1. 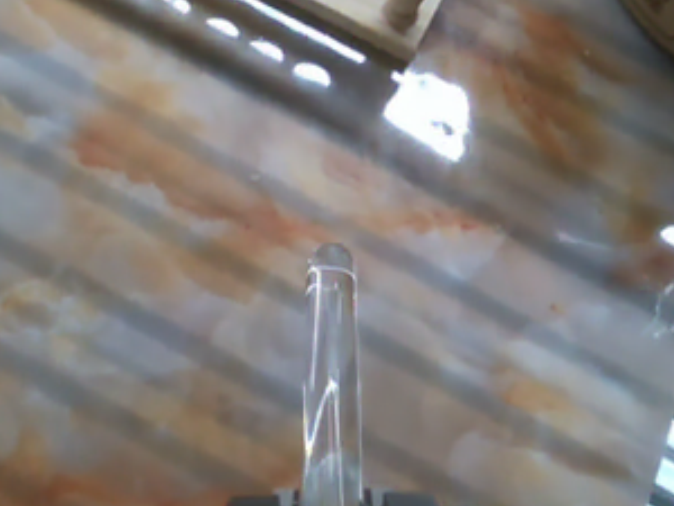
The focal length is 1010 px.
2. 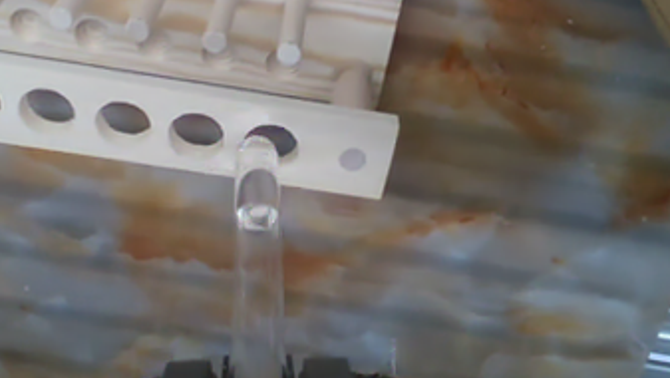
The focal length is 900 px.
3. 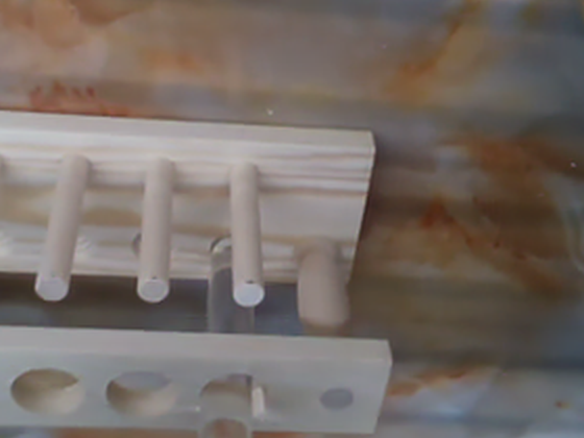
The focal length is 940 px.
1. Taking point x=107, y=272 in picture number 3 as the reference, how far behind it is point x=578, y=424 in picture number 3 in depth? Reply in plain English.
About 9.4 centimetres.
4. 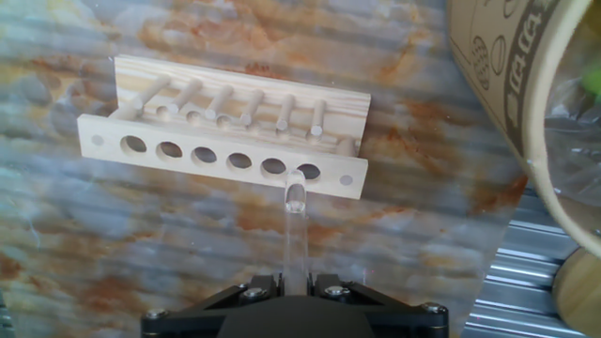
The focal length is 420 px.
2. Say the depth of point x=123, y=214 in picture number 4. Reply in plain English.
About 49.1 centimetres.
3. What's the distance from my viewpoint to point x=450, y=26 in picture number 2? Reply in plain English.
Looks like 40.7 centimetres.
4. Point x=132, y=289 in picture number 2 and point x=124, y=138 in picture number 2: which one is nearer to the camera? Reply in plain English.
Point x=124, y=138 in picture number 2 is the nearer one.
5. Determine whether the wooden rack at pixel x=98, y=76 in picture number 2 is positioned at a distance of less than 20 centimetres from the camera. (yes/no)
No.
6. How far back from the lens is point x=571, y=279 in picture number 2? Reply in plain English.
Its depth is about 48.8 centimetres.
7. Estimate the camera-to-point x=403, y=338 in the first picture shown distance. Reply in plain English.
The depth is 44.4 centimetres.
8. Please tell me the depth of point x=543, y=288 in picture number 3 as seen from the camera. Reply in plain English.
Estimated at 38.9 centimetres.
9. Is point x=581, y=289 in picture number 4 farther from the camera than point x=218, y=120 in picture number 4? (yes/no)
Yes.
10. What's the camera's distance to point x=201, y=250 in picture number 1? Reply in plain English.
Depth: 44.2 centimetres.
